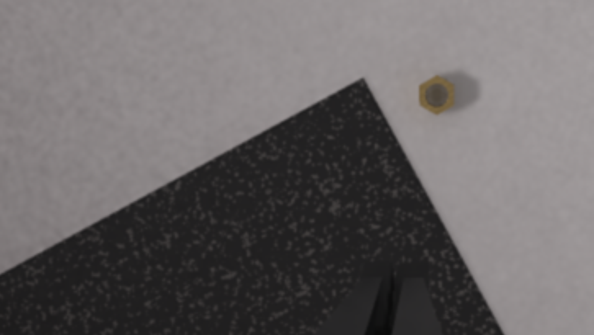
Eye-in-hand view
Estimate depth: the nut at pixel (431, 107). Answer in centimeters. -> around 18.6 cm
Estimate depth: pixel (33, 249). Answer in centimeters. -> around 22.2 cm
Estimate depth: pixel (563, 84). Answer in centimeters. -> around 18.2 cm
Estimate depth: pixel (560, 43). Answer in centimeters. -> around 18.0 cm
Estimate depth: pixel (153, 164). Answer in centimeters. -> around 21.1 cm
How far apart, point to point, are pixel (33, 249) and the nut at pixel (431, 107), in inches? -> around 4.8 in
